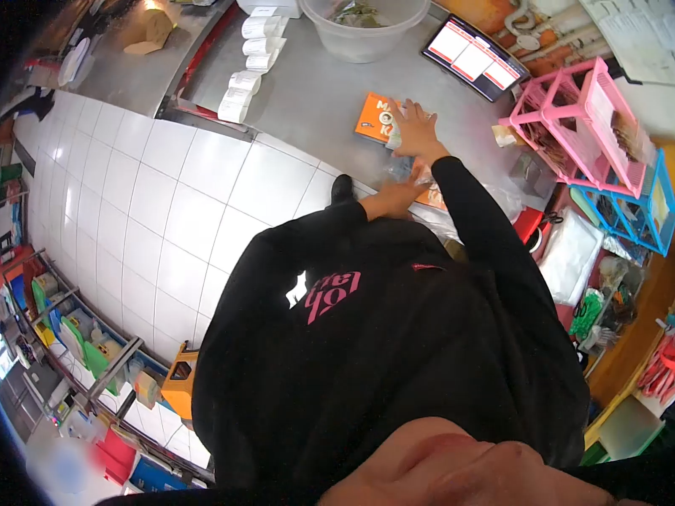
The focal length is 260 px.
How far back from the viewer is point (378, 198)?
467 mm

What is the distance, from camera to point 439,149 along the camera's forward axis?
0.455m

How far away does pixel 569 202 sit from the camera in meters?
0.581

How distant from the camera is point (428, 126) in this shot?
18.25 inches

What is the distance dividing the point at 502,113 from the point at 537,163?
197mm

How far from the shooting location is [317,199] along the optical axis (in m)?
1.434

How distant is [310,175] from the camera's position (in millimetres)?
1404

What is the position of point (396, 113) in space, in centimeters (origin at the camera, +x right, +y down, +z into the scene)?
(12.3, -31.2, 50.6)

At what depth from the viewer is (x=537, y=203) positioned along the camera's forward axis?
60.1 cm

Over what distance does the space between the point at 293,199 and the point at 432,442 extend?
143.8cm

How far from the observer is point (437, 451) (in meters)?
0.088

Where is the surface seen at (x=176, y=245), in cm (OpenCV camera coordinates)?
(-109.8, -5.8, 152.1)

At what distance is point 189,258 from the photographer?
5.028ft

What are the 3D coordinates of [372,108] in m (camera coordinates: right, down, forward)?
(0.072, -0.337, 0.532)
